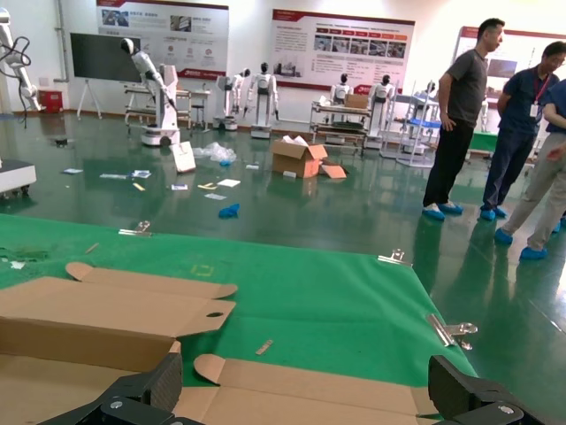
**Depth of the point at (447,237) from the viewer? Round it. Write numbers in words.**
two hundred ninety-nine centimetres

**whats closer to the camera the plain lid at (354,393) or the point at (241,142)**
the plain lid at (354,393)

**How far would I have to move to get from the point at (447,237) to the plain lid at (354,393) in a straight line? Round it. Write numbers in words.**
two hundred eighty-nine centimetres

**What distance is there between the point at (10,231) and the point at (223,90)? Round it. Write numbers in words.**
six hundred eight centimetres

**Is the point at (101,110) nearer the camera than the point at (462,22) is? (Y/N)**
N

